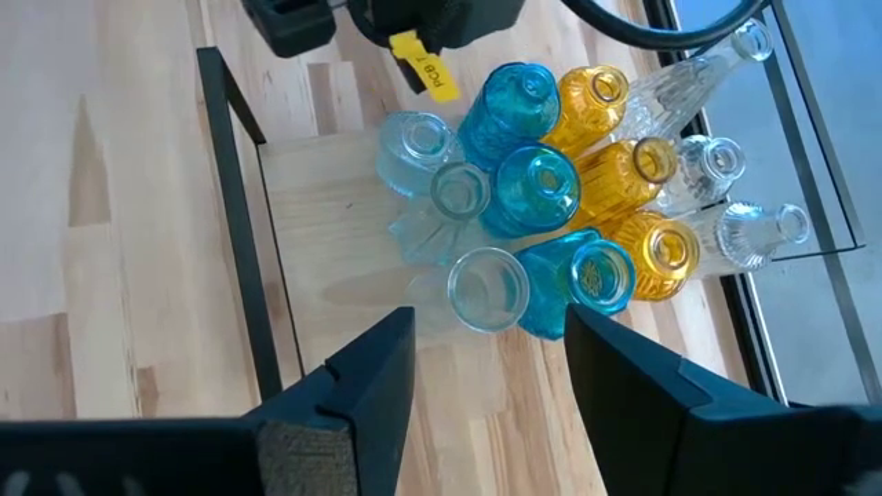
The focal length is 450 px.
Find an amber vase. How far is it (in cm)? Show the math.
Position in the image: (626, 171)
Endpoints: (595, 153), (638, 208)
Apparent size = sqrt((638 - 595)^2 + (208 - 153)^2) = 70 px
Real size ≈ 5.4 cm
Depth = focal length * real size / apparent size = 450 * 5.4 / 70 = 34.7 cm
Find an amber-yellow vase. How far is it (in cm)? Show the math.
Position in the image: (659, 241)
Endpoints: (643, 211), (674, 294)
Apparent size = sqrt((674 - 643)^2 + (294 - 211)^2) = 89 px
Real size ≈ 6.6 cm
Depth = focal length * real size / apparent size = 450 * 6.6 / 89 = 33.4 cm
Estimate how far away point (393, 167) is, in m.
0.333
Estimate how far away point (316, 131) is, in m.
0.430
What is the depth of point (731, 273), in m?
0.366
